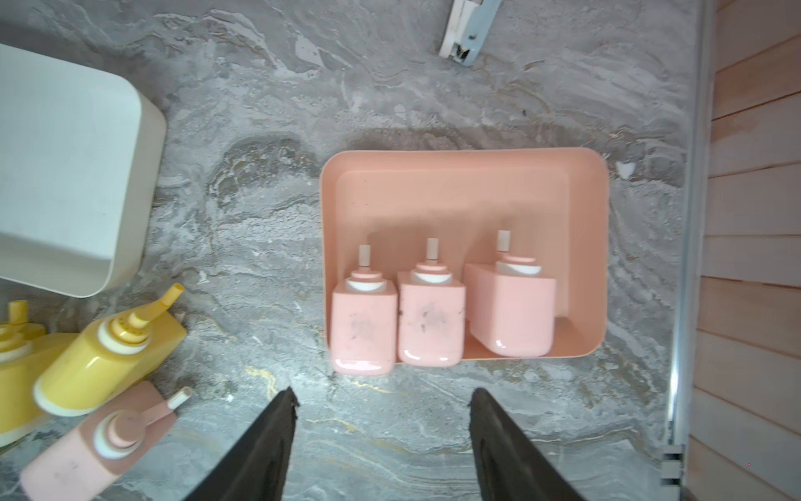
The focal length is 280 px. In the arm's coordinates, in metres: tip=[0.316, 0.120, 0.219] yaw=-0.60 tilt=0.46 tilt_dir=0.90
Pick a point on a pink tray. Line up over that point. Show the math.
Pink tray: pixel (396, 199)
Spot straight below the gripper: (380, 315)
Offset right in the image ≈ 0.017 m
Offset up in the image ≈ 0.097 m
Image right, in the arm's axes = (cos(yaw), sin(yaw)) = (cos(-0.60), sin(-0.60)) = (0.825, -0.565)
Image up, in the arm's axes = (-sin(yaw), cos(yaw)) = (0.565, 0.825)
Move = offset right × image right + offset up × image up = 0.017 × (0.825, -0.565) + 0.097 × (0.565, 0.825) = (0.069, 0.070) m
Target = tip + move = (0.316, 0.120) + (0.069, 0.070) = (0.385, 0.190) m
Length of the move = √(0.069² + 0.070²) = 0.098 m
Lined up before moving (within 0.02 m)? 0.098 ≥ 0.02, so no
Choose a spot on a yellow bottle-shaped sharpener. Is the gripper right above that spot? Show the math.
Yellow bottle-shaped sharpener: pixel (123, 345)
Spot straight below the gripper: (380, 315)
Offset right in the image ≈ -0.202 m
Offset up in the image ≈ -0.025 m
Image right, in the arm's axes = (cos(yaw), sin(yaw)) = (cos(-0.60), sin(-0.60)) = (0.825, -0.565)
Image up, in the arm's axes = (-sin(yaw), cos(yaw)) = (0.565, 0.825)
Move = offset right × image right + offset up × image up = -0.202 × (0.825, -0.565) + (-0.025) × (0.565, 0.825) = (-0.181, 0.094) m
Target = tip + move = (0.316, 0.120) + (-0.181, 0.094) = (0.135, 0.214) m
Length of the move = √((-0.181)² + 0.094²) = 0.204 m
Lined up (within 0.02 m)? 0.204 ≥ 0.02, so no
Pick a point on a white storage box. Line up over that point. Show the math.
White storage box: pixel (81, 129)
Spot straight below the gripper: (380, 315)
Offset right in the image ≈ -0.299 m
Offset up in the image ≈ 0.157 m
Image right, in the arm's axes = (cos(yaw), sin(yaw)) = (cos(-0.60), sin(-0.60)) = (0.825, -0.565)
Image up, in the arm's axes = (-sin(yaw), cos(yaw)) = (0.565, 0.825)
Move = offset right × image right + offset up × image up = -0.299 × (0.825, -0.565) + 0.157 × (0.565, 0.825) = (-0.158, 0.298) m
Target = tip + move = (0.316, 0.120) + (-0.158, 0.298) = (0.158, 0.418) m
Length of the move = √((-0.158)² + 0.298²) = 0.337 m
Lined up before moving (within 0.02 m)? 0.337 ≥ 0.02, so no
